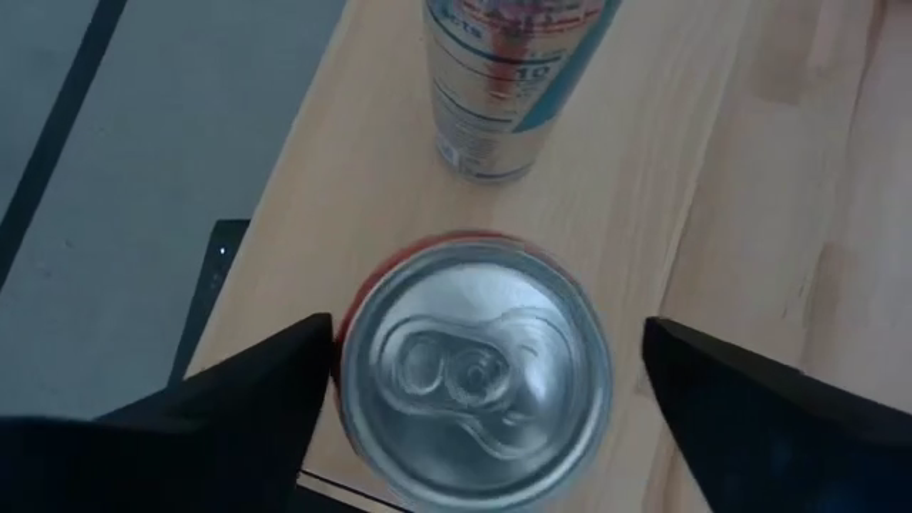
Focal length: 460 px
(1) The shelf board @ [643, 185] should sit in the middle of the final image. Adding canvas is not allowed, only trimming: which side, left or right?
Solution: Left
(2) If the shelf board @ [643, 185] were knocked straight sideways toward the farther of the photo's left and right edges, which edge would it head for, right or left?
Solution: Left
